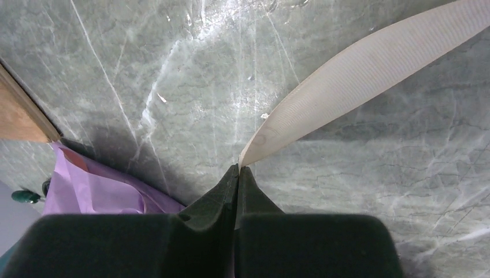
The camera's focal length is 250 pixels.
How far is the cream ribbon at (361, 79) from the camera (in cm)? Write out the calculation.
Real span ≈ 2.5 cm
Endpoints: (344, 49), (372, 98)
Span in pixels = √((372 − 344)² + (98 − 49)²) = 56 px
Depth = focal length × real span / span in pixels = 250 × 2.5 / 56 = 11.2 cm
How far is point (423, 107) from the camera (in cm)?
10.6
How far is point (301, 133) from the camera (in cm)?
13.1
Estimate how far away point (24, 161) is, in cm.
44.4
